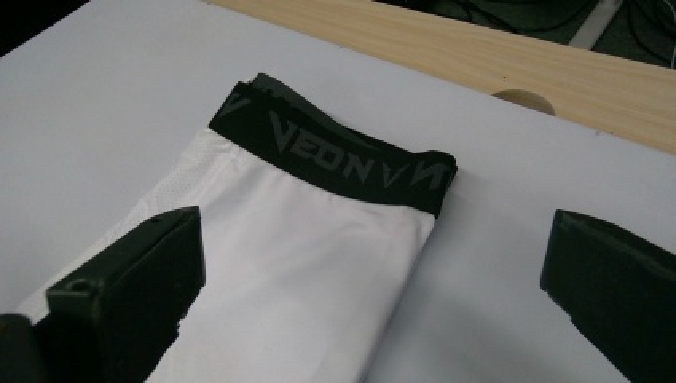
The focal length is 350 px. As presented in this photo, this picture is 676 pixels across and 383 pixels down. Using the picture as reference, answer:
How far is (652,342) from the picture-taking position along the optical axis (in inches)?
2.50

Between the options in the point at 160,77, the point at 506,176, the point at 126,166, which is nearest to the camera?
the point at 506,176

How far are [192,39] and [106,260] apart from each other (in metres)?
0.357

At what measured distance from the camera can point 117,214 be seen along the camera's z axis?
23.8 cm

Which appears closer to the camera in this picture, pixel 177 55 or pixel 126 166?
pixel 126 166

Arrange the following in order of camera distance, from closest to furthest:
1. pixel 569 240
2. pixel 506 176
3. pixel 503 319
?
pixel 569 240 < pixel 503 319 < pixel 506 176

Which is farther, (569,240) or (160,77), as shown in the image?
(160,77)

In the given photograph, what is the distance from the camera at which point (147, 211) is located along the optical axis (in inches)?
9.02

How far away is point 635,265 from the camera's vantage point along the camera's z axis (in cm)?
6.7

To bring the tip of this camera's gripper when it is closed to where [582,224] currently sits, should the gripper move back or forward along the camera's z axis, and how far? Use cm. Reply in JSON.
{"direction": "back", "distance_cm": 3.4}

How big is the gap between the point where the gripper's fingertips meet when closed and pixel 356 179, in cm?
8.3

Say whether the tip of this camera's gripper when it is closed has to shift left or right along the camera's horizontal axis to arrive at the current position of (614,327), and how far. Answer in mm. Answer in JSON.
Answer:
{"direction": "right", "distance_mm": 48}

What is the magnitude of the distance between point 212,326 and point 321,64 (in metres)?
0.213

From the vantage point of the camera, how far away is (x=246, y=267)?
0.639 feet

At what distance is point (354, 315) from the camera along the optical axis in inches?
6.66

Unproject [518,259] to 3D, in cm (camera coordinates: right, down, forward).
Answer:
(8.9, 3.3, 16.8)

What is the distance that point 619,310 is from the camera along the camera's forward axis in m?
0.070

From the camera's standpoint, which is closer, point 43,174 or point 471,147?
point 471,147

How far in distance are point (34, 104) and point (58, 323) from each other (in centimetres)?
41.8

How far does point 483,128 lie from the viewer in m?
0.217

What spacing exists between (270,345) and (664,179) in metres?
0.215

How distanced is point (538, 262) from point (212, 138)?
201 mm

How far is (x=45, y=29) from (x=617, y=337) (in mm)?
632

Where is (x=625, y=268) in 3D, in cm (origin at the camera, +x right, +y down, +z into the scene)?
(5.8, 1.5, 6.9)

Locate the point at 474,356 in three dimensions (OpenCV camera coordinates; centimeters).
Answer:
(6.0, 7.1, 15.0)

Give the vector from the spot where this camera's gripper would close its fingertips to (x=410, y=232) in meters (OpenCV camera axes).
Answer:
(0.027, 0.011, 0.059)

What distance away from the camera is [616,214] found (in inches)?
6.70
